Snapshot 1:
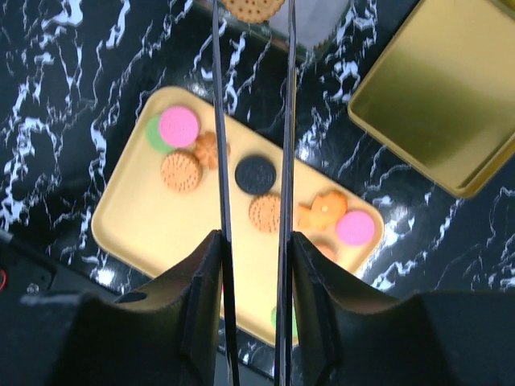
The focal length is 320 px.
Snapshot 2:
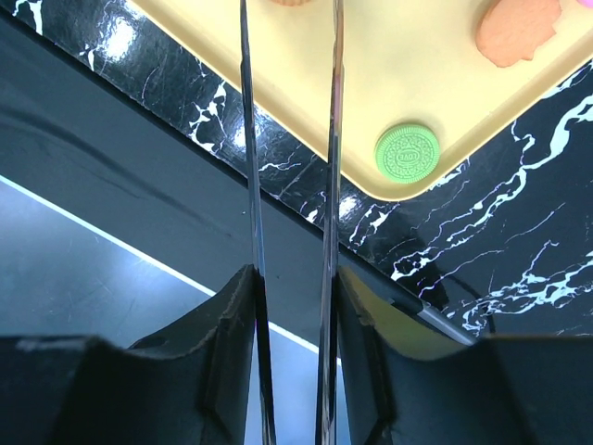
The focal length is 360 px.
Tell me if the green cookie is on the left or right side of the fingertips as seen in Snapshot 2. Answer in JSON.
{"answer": "right"}
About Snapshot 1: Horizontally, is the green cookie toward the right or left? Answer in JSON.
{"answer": "left"}
